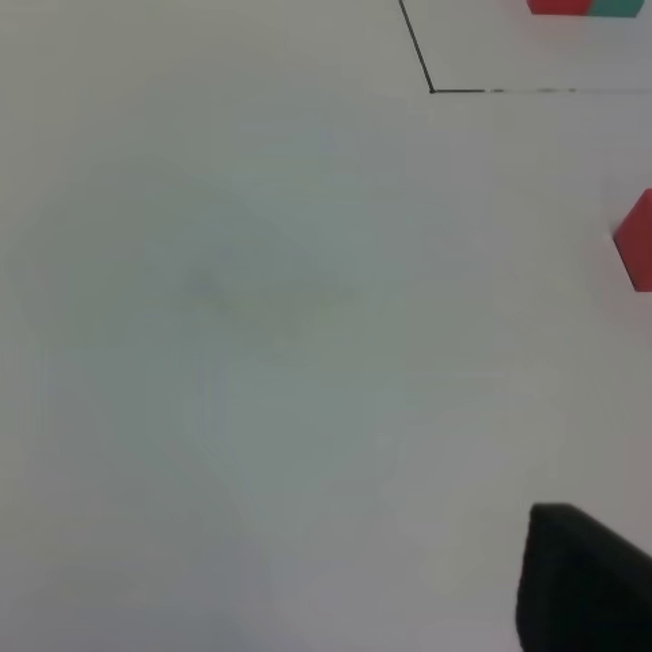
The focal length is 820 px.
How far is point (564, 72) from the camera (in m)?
0.539
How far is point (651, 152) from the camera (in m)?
0.502
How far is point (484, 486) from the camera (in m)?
0.375
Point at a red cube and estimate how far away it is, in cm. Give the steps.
Position in the image: (641, 237)
Opposite edges: (640, 198), (640, 291)
Apparent size = 291 - 198 = 93 px
True size ≈ 4.9 cm
Depth = focal length * true size / apparent size = 820 * 4.9 / 93 = 43.2 cm
